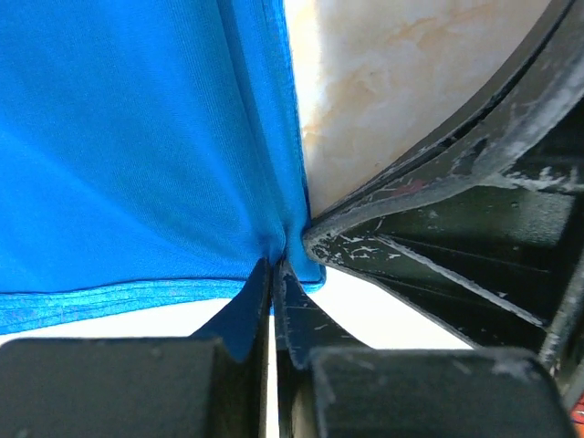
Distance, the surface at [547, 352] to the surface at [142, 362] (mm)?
99 mm.

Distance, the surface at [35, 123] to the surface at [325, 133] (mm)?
97 mm.

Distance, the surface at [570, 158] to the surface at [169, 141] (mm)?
110 mm.

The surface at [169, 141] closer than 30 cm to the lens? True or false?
True.

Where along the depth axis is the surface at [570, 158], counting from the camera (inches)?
2.7 in.

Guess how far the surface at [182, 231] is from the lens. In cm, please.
14.7 cm.

